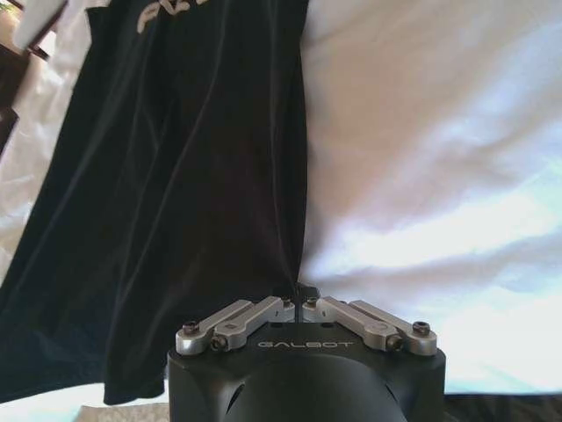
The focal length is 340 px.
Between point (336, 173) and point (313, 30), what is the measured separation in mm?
136

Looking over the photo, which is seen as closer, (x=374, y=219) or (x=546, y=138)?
(x=546, y=138)

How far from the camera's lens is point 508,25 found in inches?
7.74

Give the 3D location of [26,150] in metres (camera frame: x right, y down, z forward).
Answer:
(-0.458, -0.117, 0.626)

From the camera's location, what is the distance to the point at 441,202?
0.627ft

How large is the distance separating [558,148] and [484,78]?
0.192ft

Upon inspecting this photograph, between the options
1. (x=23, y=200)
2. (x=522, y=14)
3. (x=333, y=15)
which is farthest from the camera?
(x=23, y=200)

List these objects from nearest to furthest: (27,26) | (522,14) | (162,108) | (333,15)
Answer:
(522,14) < (333,15) < (162,108) < (27,26)

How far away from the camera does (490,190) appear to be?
0.178 m

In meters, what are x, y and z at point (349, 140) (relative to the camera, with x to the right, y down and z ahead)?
(0.051, -0.051, 0.238)

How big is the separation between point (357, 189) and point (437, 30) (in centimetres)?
11.7

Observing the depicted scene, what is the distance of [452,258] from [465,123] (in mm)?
78

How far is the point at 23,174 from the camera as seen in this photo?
0.602 meters

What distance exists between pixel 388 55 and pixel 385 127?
0.186 feet

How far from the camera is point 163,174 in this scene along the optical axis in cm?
33.1

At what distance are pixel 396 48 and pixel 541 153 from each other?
11.9 centimetres

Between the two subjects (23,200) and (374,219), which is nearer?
(374,219)

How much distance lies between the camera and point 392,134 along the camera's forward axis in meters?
0.221

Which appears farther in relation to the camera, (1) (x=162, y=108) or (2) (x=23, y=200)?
(2) (x=23, y=200)

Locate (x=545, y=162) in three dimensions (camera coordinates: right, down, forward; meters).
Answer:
(0.132, -0.025, 0.166)

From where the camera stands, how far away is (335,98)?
0.838 ft

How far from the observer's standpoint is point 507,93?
0.188m

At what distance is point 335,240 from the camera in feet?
0.745
